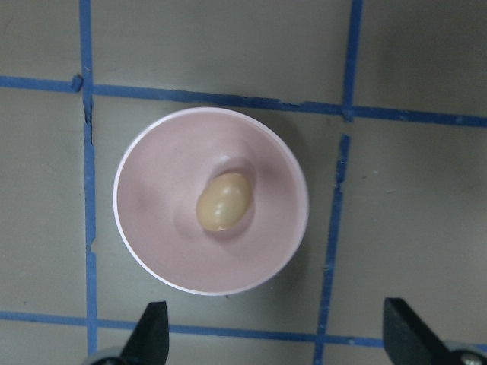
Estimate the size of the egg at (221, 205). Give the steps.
Actual size ≈ 5.7 cm
Edges: (204, 228), (243, 176)
Size in pixels = √((243 - 204)² + (228 - 176)²) = 65 px
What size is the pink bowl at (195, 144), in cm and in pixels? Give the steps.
Actual size ≈ 14.9 cm
Edges: (112, 201), (307, 201)
Size in pixels = 307 - 112 = 195 px
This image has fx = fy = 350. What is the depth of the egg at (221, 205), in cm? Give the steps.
Depth = focal length · actual size / size in pixels = 350 · 5.7 / 65 = 30.7 cm
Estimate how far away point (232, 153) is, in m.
0.320
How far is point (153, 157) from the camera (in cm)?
29.5
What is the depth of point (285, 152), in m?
0.267
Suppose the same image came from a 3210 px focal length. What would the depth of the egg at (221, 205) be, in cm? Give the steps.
Depth = focal length · actual size / size in pixels = 3210 · 5.7 / 65 = 281.5 cm
